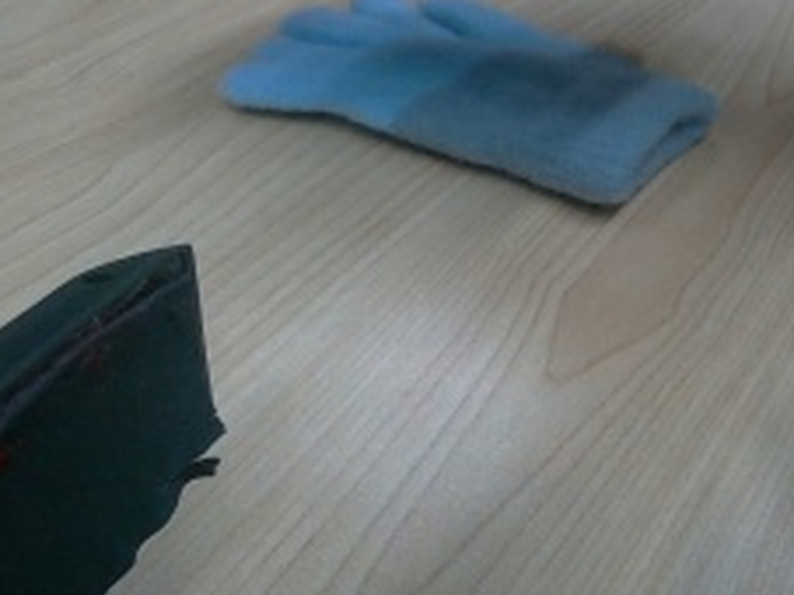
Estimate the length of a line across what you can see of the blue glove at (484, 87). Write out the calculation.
Actual size ≈ 12.9 cm
Endpoints: (280, 31), (691, 145)
Size in the image = √((691 - 280)² + (145 - 31)²) = 427 px
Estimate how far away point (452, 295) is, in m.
0.169
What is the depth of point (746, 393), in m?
0.152
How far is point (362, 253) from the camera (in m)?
0.178
